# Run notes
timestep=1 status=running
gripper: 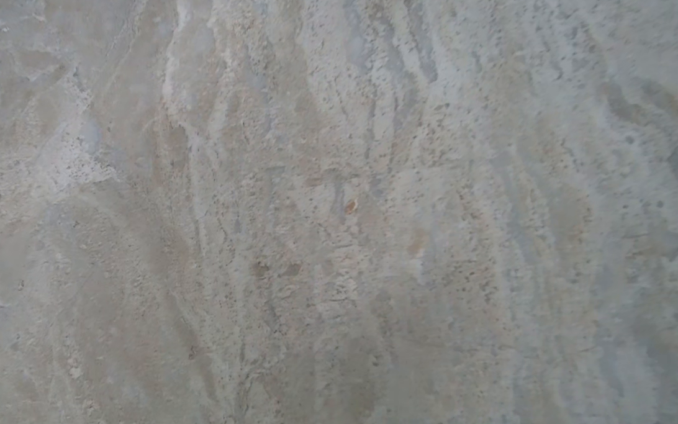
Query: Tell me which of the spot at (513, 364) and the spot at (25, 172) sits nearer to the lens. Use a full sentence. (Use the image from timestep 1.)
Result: Of the spot at (513, 364) and the spot at (25, 172), the lower depth value goes to the spot at (513, 364).
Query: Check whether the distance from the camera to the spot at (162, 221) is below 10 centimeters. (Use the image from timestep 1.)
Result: No.
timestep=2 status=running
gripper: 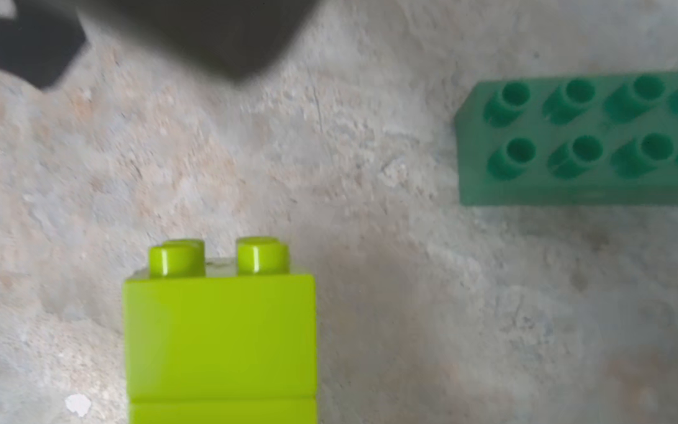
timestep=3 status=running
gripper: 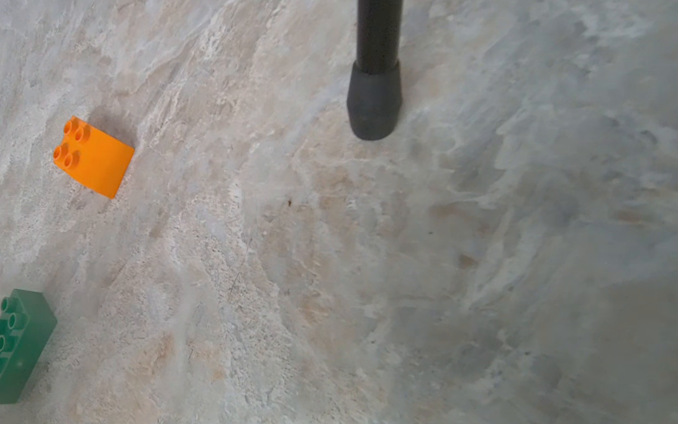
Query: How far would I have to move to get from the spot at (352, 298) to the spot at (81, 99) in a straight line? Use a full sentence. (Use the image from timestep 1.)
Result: Going straight from the spot at (352, 298) to the spot at (81, 99) covers 17.2 centimeters.
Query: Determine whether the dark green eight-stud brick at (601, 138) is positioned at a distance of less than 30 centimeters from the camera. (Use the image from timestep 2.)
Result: Yes.
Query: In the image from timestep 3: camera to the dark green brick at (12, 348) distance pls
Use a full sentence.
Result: The camera is separated from the dark green brick at (12, 348) by 20.9 centimeters.
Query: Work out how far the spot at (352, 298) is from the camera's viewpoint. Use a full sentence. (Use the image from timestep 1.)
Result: Looking through the camera, the spot at (352, 298) is about 16.5 centimeters away.
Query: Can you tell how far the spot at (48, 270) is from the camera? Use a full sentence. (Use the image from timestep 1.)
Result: The distance between the camera and the spot at (48, 270) comes out to 16.9 centimeters.
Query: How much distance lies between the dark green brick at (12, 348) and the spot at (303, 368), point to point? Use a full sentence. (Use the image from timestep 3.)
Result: The distance from the dark green brick at (12, 348) to the spot at (303, 368) is 19.1 centimeters.
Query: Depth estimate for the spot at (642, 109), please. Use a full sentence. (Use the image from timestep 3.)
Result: The distance between the lens and the spot at (642, 109) is 14.4 centimeters.
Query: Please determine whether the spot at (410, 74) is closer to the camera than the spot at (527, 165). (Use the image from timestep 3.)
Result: No.
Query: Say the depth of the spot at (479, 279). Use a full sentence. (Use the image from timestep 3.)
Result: The camera sees the spot at (479, 279) at a depth of 14.7 centimeters.
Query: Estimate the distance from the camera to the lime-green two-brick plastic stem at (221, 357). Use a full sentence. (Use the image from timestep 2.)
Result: The estimated depth of the lime-green two-brick plastic stem at (221, 357) from the camera is 6.6 centimeters.
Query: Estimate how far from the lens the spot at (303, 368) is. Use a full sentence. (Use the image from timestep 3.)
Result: In camera coordinates, the spot at (303, 368) has a depth of 16.0 centimeters.
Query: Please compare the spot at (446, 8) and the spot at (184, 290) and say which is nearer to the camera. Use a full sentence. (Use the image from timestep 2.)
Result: Of the spot at (446, 8) and the spot at (184, 290), nearest the camera position is the spot at (184, 290).
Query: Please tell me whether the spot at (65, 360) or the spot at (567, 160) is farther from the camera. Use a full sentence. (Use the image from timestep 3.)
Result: Of the spot at (65, 360) and the spot at (567, 160), the one sitting further away is the spot at (65, 360).
